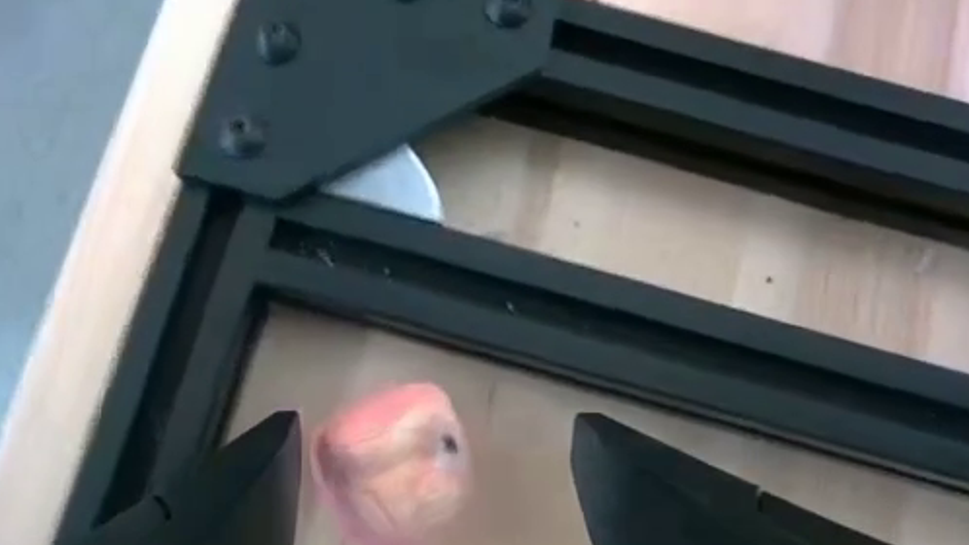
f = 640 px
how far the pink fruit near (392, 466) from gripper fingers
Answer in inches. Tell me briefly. Measured at the fingertips, my distance to the pink fruit near (392, 466) is 0.5 inches.
